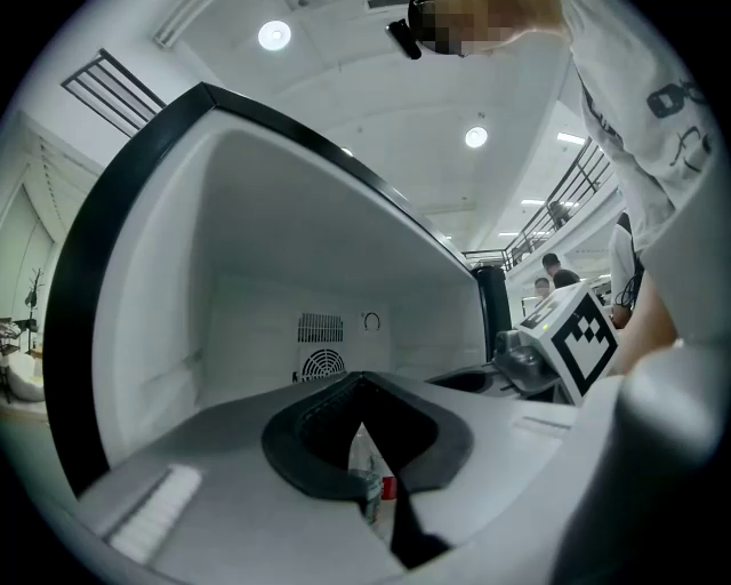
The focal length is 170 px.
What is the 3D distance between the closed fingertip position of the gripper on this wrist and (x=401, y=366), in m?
0.290

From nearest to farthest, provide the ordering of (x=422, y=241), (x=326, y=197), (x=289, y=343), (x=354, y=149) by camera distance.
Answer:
(x=326, y=197)
(x=422, y=241)
(x=289, y=343)
(x=354, y=149)

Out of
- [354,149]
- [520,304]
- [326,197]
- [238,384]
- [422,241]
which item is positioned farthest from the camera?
[520,304]

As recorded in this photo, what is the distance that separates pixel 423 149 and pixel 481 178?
2.279 metres

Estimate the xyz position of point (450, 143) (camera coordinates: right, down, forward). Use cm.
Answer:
(248.1, -395.7, 358.9)

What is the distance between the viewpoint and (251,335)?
216mm

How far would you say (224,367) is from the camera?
0.180 meters

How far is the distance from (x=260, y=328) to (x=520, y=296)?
8066 mm

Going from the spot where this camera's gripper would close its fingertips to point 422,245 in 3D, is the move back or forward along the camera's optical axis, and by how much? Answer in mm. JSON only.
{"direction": "forward", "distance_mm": 55}

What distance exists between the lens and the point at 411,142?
3.783 m

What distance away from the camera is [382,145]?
3.978m

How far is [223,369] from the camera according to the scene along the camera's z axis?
17.8 cm

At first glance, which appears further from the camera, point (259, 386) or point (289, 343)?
point (289, 343)

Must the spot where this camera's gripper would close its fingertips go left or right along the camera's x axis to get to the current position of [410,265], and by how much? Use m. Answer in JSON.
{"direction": "right", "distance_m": 0.057}

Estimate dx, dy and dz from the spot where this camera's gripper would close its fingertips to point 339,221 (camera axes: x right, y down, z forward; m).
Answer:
(-0.024, -0.106, 0.021)

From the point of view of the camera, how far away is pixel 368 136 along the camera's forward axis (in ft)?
12.260

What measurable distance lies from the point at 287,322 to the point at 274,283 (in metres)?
0.064

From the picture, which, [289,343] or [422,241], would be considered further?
[289,343]

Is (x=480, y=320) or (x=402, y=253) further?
(x=480, y=320)

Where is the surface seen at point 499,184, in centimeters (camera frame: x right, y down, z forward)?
(472.8, -348.8, 437.7)

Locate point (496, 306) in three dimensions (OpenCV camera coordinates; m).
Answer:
(0.252, 0.037, 0.270)

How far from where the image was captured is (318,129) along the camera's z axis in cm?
351.1

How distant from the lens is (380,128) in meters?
3.500

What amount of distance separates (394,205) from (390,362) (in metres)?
0.353

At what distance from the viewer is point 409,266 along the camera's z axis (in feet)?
0.721

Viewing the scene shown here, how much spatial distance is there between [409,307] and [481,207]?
25.096 ft

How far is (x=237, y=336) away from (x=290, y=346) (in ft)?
0.267
